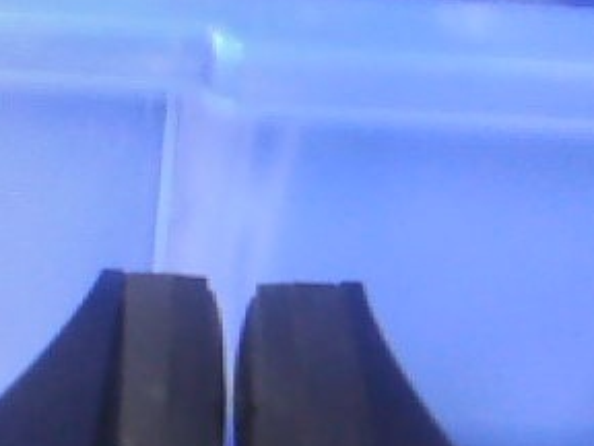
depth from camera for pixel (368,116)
201 mm
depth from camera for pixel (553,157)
223 mm
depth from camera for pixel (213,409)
94 mm
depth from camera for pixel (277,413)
93 mm
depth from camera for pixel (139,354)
98 mm
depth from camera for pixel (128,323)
102 mm
